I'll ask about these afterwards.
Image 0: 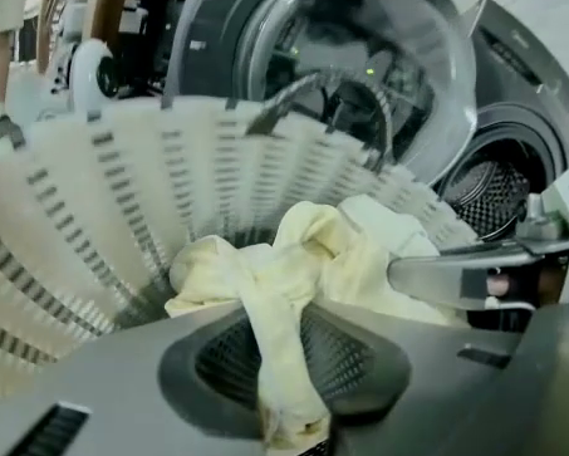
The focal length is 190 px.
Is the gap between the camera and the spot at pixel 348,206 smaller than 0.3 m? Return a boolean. true
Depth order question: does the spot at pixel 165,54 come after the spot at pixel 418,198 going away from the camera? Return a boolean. true
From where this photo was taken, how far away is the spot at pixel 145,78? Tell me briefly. Its depth is about 0.976 m.
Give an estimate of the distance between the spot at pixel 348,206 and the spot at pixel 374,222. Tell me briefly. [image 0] 0.030 m or so.
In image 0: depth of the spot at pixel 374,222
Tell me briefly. About 0.174 m from the camera.
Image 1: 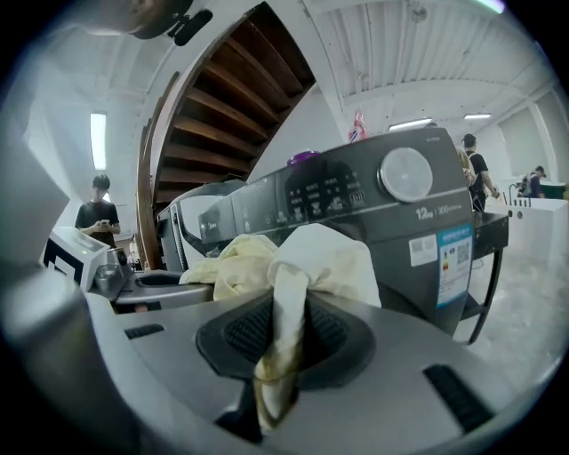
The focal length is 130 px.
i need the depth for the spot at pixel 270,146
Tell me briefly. Somewhere near 1.695 m.
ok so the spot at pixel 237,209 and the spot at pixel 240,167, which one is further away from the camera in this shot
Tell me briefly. the spot at pixel 240,167
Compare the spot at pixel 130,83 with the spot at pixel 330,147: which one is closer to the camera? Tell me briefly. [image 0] The spot at pixel 330,147, by the look of it.
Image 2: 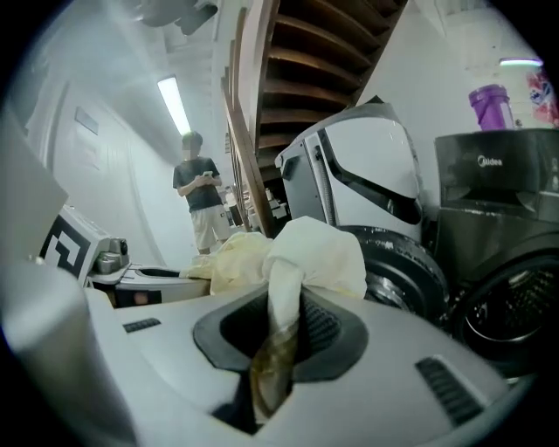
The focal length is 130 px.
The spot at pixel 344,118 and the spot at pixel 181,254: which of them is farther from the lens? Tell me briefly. That would be the spot at pixel 181,254.
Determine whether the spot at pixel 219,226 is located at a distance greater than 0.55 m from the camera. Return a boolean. true
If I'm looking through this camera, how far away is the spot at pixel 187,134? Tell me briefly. I'd estimate 1.011 m.
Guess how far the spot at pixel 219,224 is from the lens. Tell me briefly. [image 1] Roughly 0.290 m.
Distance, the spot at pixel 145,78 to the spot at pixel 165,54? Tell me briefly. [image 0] Looks like 0.265 m.
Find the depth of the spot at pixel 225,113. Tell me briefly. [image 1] It's about 0.996 m away.
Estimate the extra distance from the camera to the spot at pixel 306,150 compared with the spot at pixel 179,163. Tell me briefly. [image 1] Roughly 0.415 m.
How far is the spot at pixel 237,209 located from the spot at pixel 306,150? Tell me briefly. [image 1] Close to 1.625 m.
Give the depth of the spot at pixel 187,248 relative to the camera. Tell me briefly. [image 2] Roughly 2.098 m from the viewpoint.
